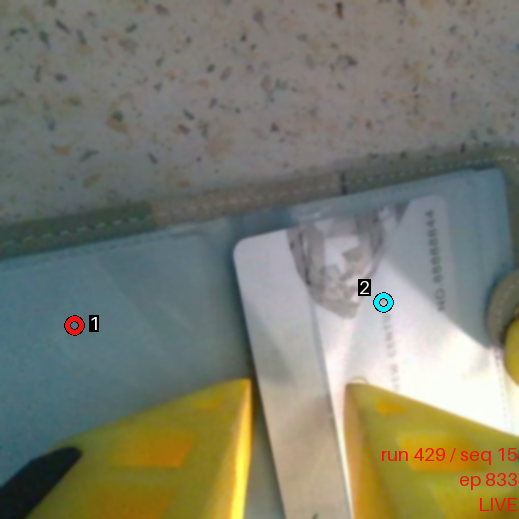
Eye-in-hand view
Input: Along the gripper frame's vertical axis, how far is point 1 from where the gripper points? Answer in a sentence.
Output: Relative to where the jaws point in the wrist view, point 1 is 1.9 centimetres up.
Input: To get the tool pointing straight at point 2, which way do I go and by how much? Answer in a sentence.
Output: To point right at point 2, I need to shift 2.1 centimetres to the right and 0.9 centimetres up.
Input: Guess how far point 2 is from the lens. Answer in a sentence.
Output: From the lens, point 2 is about 11.2 centimetres away.
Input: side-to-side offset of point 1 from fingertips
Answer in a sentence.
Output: The side offset from the fingertips to point 1 works out to 4.4 centimetres to the left.
